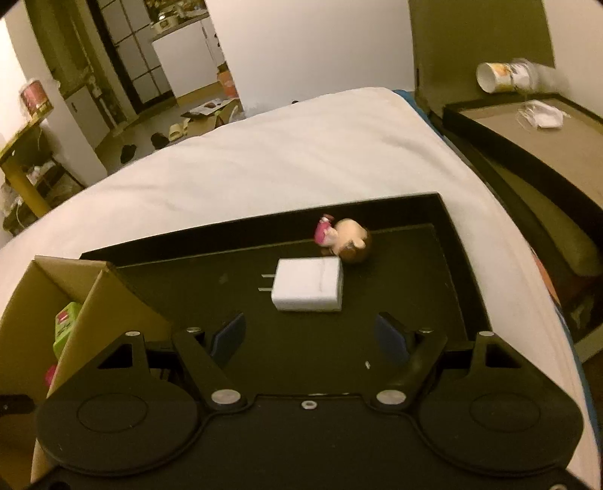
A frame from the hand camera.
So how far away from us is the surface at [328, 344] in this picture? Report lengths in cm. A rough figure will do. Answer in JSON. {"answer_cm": 19}
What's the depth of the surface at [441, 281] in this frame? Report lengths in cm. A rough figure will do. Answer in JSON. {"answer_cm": 20}
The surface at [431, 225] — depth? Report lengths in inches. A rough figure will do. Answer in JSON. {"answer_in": 9}
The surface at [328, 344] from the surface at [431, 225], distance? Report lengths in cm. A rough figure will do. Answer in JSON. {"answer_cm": 14}
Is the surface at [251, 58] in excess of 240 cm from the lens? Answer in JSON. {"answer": false}
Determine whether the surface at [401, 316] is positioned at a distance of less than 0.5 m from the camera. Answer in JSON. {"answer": true}
